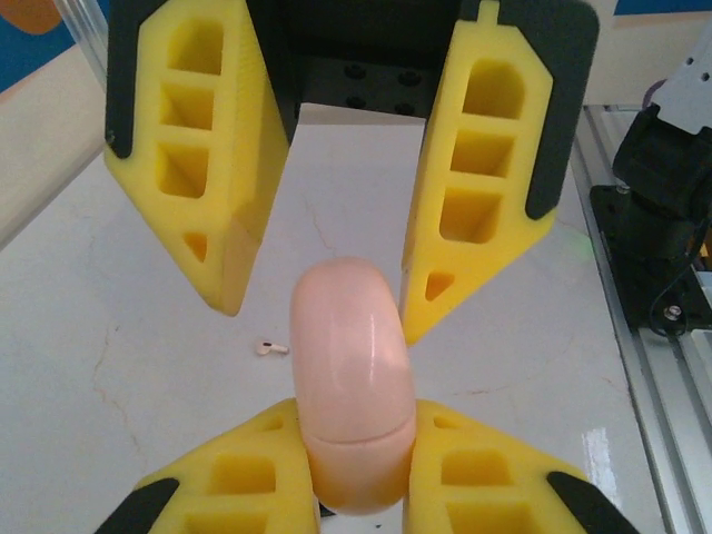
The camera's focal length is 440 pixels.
Measure how far the pale pink round charging case near (350, 378) and the pale pink earbud near (272, 348) are from each other. [centimetres] No need to be exact. Reply in plain English.
roughly 36 cm
Which is nearer to us in this shot, the pale pink earbud near (272, 348) or the pale pink round charging case near (350, 378)? Reply in plain English.
The pale pink round charging case.
Check whether the pale pink round charging case near (350, 378) measures more than 0.83 cm from side to side.
yes
